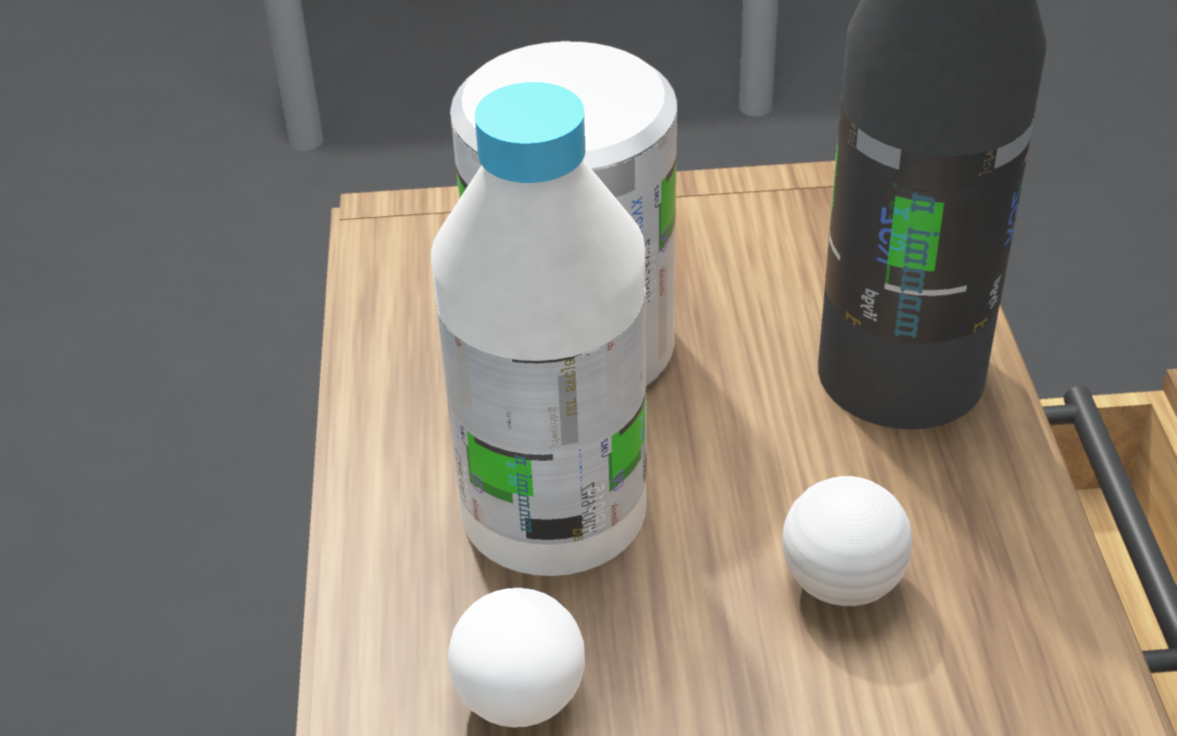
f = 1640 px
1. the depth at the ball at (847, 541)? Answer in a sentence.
The camera's distance to the ball at (847, 541) comes out to 48.9 centimeters.
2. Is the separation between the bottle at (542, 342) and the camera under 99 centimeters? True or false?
true
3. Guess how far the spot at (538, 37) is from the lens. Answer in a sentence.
Measured from the camera, the spot at (538, 37) is 149.2 centimeters away.
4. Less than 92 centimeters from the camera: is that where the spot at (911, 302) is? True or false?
true
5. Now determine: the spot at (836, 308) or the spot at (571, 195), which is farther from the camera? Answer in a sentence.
Ranking the spot at (836, 308) and the spot at (571, 195) by depth, the farther comes out as the spot at (836, 308).
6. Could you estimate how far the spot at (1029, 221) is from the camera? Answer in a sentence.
The distance between the lens and the spot at (1029, 221) is 126.9 centimeters.
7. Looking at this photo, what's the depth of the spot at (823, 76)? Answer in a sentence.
Along the camera's viewing axis, the spot at (823, 76) is 143.0 centimeters out.
